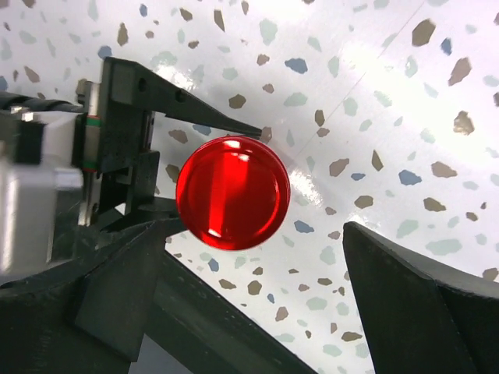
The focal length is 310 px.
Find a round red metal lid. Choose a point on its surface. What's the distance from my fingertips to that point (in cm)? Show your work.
Where the fingertips would meet: pixel (252, 228), depth ≈ 14.9 cm
Round red metal lid: pixel (232, 183), depth ≈ 16.5 cm
Ahead = object depth - fingertip depth = 16.5 - 14.9 = 1.6 cm
Right of the fingertips ≈ -1.1 cm
Down from the fingertips ≈ -2.2 cm
Total distance = √(ahead² + right² + down²) = √(1.6² + (-1.1)² + (-2.2)²) = 2.9 cm
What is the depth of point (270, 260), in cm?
31.3
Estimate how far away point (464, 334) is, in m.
0.063
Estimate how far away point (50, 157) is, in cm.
11.9
